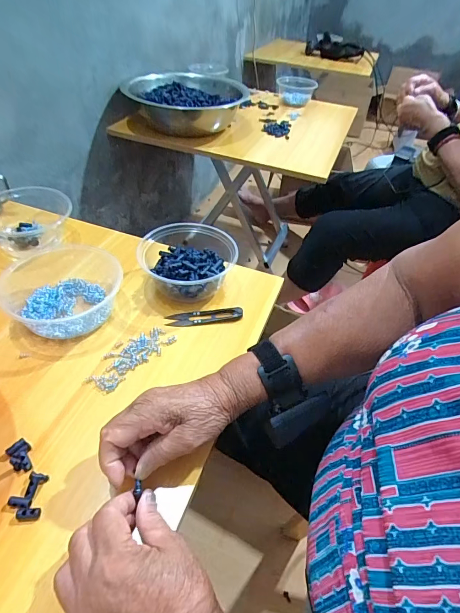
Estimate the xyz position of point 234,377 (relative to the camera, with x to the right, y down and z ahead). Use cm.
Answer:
(0.4, 6.8, 34.5)

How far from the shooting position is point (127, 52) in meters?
0.884

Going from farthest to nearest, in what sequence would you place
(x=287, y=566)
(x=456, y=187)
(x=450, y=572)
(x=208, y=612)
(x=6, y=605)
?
(x=456, y=187), (x=287, y=566), (x=6, y=605), (x=208, y=612), (x=450, y=572)

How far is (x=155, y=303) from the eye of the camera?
1.654 ft

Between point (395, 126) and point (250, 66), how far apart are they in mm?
1306

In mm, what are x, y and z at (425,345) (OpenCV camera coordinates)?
(129, 25, 236)

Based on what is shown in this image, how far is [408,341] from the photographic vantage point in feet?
0.841

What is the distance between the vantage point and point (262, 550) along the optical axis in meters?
0.745

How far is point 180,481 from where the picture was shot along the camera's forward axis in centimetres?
34.4

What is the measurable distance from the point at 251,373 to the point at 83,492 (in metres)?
0.188

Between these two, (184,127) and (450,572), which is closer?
(450,572)

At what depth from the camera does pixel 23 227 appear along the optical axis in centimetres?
59.8

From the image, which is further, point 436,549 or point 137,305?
point 137,305

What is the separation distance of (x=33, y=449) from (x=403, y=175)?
1.189 m

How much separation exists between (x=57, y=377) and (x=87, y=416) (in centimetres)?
6.8

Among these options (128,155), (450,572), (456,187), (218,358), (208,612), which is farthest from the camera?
(128,155)

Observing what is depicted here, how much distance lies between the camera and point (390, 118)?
7.802ft

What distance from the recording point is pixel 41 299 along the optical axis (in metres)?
0.476

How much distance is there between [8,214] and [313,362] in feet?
1.931

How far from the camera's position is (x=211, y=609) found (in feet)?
0.805

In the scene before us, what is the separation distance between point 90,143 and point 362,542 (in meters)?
0.962

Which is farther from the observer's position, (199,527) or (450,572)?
(199,527)

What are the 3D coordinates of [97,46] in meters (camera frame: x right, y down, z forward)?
(-0.285, -0.560, 0.786)
